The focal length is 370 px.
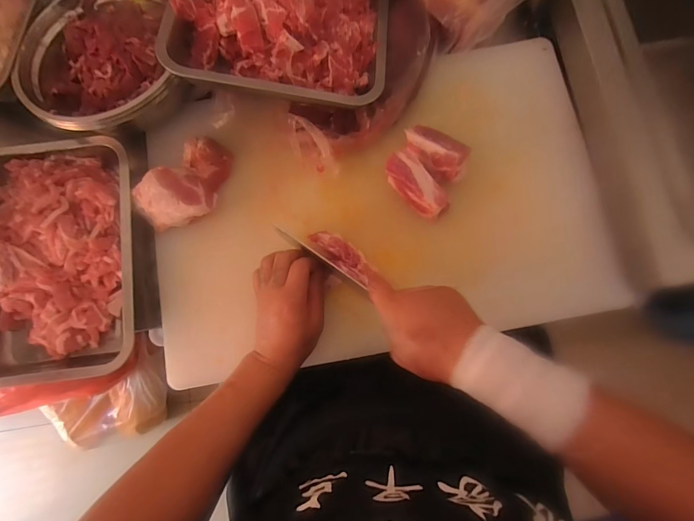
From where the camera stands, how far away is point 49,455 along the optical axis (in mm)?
1398

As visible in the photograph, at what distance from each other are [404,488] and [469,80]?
1.678ft

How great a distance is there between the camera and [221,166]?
0.51m

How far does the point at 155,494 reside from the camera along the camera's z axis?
30.1 centimetres

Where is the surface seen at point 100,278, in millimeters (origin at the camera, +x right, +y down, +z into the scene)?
(-325, 23, 490)

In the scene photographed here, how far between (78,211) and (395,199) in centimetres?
42.5

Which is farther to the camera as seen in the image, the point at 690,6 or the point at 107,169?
the point at 690,6

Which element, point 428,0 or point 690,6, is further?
point 690,6

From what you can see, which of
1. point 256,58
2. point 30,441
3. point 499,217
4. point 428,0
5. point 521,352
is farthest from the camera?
point 30,441

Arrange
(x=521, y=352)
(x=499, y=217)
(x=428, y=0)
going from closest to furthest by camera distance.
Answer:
(x=521, y=352) → (x=499, y=217) → (x=428, y=0)

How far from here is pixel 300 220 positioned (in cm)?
50.5

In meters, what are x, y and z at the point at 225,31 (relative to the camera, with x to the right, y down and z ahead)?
(-0.147, -0.276, 0.448)

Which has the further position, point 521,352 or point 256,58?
point 256,58

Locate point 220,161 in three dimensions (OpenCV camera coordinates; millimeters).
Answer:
(-175, -136, 513)

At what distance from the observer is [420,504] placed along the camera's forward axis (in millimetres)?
248

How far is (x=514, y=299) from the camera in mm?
487

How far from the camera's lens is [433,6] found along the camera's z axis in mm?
544

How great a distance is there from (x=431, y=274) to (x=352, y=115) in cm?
24.0

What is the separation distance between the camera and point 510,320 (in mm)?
486

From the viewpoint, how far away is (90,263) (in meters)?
0.48

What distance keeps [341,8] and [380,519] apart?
56.2 cm

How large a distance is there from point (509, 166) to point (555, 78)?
0.525 feet

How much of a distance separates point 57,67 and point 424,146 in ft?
1.70
